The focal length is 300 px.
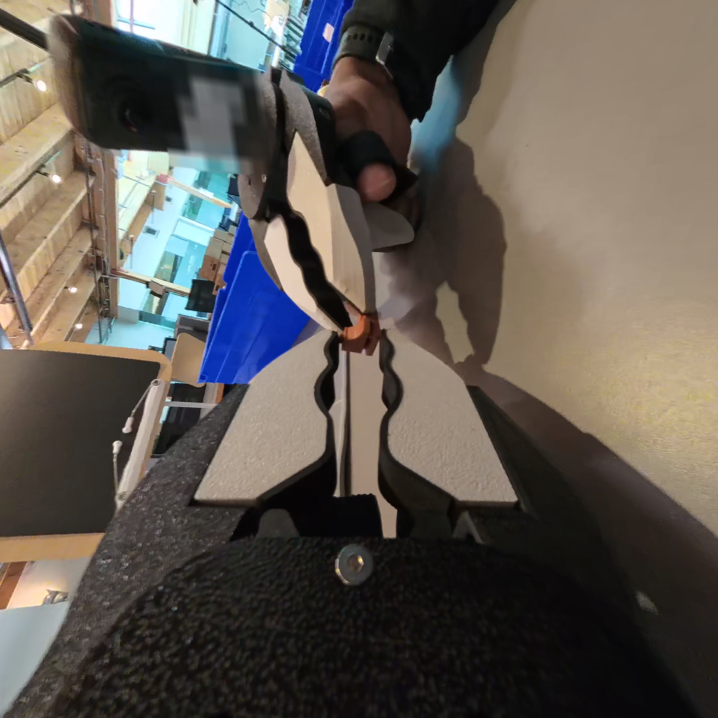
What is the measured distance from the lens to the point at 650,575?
0.087m

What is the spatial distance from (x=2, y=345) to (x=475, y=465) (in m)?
4.832

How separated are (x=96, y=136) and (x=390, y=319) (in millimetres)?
190

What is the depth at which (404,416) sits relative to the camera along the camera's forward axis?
0.269 feet

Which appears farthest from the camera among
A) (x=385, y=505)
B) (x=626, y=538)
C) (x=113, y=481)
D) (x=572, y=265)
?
(x=113, y=481)

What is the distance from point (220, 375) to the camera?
1.531 ft

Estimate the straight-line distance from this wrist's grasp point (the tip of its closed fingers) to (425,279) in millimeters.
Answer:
91

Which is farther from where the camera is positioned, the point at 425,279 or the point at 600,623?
the point at 425,279

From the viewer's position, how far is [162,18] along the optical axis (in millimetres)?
4247

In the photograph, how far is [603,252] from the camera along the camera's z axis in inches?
4.60

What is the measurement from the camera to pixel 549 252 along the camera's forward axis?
13.6 centimetres

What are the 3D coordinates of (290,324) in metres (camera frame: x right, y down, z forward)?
(-0.091, -0.046, 0.401)

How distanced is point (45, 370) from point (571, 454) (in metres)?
0.745

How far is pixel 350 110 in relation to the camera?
0.170 meters

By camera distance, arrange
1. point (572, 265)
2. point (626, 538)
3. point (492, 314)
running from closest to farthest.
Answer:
point (626, 538)
point (572, 265)
point (492, 314)

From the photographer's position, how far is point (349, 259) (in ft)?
0.426

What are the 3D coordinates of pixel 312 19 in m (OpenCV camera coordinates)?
(-0.108, -0.795, 0.705)

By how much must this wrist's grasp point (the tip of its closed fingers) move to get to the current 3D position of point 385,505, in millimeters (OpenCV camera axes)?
(17, 103, 46)

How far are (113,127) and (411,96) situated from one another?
0.183 metres

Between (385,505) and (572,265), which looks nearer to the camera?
(572,265)

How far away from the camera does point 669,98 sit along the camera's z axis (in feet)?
0.359

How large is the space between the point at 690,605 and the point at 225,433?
13.0 centimetres

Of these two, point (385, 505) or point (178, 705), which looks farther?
point (385, 505)

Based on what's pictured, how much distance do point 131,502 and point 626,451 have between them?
0.138 m

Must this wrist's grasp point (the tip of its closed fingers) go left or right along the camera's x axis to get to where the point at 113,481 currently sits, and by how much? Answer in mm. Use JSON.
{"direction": "left", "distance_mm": 387}

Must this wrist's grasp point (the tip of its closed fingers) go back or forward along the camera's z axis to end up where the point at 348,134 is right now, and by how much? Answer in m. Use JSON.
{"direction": "forward", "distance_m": 0.019}

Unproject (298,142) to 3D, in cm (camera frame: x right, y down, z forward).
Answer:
(-2.9, -10.3, 14.3)
